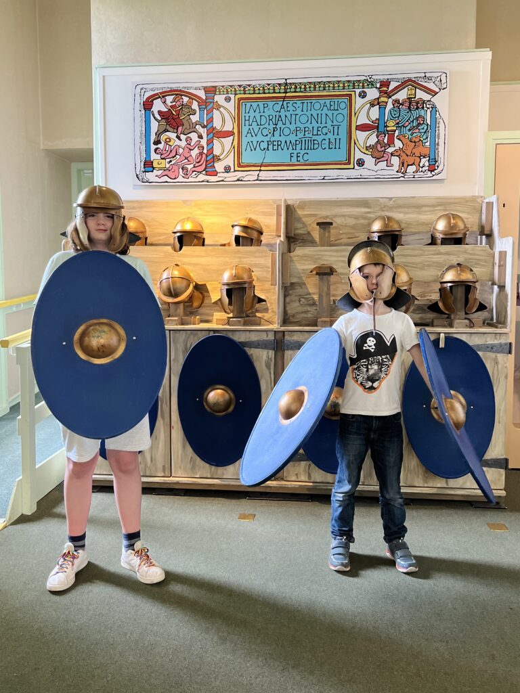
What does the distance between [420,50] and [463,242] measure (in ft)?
4.12

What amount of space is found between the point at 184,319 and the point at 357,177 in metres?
1.39

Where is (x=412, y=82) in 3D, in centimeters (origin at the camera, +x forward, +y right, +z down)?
(354, 91, -157)

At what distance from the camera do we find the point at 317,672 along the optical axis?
5.66 ft

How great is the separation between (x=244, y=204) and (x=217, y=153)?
414 millimetres

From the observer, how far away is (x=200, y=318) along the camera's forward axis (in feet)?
11.2

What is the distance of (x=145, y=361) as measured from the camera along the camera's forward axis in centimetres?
203

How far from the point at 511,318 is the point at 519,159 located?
1.12 m

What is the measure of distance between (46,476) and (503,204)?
308 centimetres

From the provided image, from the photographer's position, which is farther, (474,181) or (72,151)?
(72,151)

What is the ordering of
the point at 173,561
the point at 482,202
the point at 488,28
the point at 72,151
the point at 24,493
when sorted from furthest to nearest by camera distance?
1. the point at 72,151
2. the point at 488,28
3. the point at 482,202
4. the point at 24,493
5. the point at 173,561

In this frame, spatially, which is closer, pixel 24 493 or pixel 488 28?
pixel 24 493

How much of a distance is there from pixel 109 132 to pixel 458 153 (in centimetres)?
219

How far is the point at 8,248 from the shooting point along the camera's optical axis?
17.0ft

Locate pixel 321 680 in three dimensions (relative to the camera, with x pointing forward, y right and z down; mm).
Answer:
(1688, 176, 947)

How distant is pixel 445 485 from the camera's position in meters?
3.06

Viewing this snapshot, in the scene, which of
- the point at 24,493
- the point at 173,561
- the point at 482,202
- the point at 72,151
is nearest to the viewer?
the point at 173,561

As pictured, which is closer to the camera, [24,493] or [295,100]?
[24,493]

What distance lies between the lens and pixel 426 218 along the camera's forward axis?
348 cm

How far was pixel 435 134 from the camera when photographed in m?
3.57

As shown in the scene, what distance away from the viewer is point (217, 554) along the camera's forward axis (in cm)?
249

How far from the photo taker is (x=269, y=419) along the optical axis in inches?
86.7

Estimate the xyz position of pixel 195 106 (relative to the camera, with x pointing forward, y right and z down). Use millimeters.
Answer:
(3734, -405, -1504)
